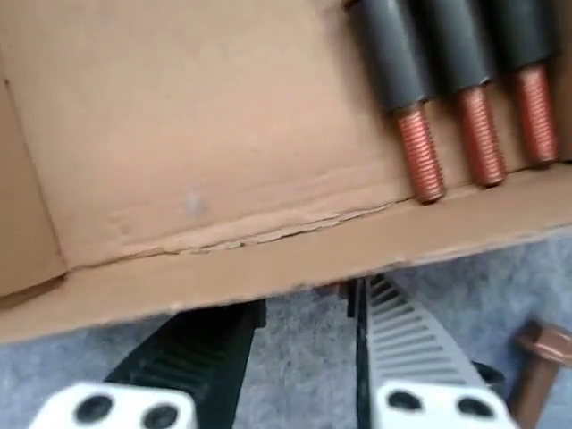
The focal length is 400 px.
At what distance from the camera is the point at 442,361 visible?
0.273 ft

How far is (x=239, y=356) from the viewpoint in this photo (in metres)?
0.101

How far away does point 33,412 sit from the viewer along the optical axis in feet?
0.421

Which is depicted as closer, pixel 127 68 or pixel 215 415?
pixel 215 415

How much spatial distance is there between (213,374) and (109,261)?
0.064 m

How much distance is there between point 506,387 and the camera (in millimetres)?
132

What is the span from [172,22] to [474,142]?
0.098 meters

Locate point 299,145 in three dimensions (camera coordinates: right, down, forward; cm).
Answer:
(0.4, -2.2, 12.7)

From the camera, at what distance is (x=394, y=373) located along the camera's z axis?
80mm

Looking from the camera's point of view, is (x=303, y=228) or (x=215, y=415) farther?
(x=303, y=228)

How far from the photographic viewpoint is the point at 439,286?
5.19 inches

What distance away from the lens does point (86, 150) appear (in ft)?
0.411

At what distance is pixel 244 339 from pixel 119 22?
100mm

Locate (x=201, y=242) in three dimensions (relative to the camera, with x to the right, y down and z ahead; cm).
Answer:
(-2.7, 0.9, 12.8)

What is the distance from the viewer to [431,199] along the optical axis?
0.122 metres

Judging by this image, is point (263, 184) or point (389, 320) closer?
point (389, 320)

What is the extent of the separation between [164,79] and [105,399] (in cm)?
9.1
